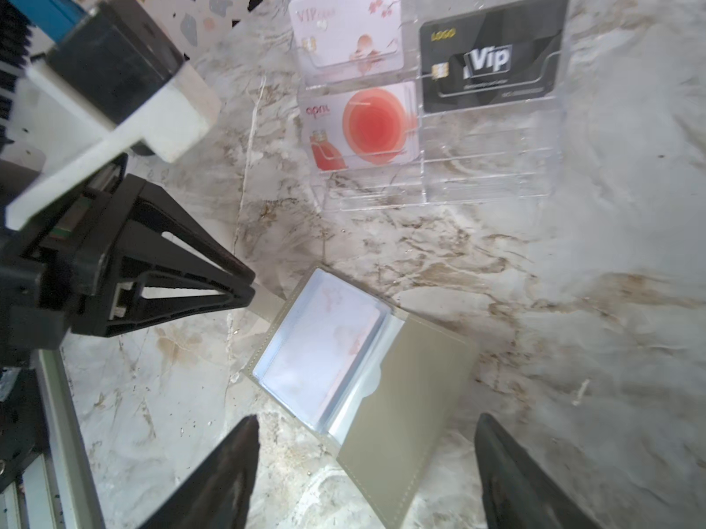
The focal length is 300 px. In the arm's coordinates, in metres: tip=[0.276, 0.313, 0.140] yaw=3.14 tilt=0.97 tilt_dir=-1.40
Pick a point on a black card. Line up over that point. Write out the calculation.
Black card: at (492, 52)
Spot straight below the gripper: (407, 431)
Error right in the image ≈ 0.080 m
Error up in the image ≈ 0.217 m
Image right, in the arm's axes = (cos(yaw), sin(yaw)) = (cos(3.14), sin(3.14)) = (-1.000, 0.002)
Image up, in the arm's axes = (-sin(yaw), cos(yaw)) = (-0.002, -1.000)
Move = error right × image right + error up × image up = 0.080 × (-1.000, 0.002) + 0.217 × (-0.002, -1.000) = (-0.080, -0.217) m
New position = tip + move = (0.276, 0.313) + (-0.080, -0.217) = (0.196, 0.096) m
Length of the move = √((-0.080)² + (-0.217)²) = 0.231 m
Lined up before moving (within 0.02 m)? 0.231 ≥ 0.02, so no
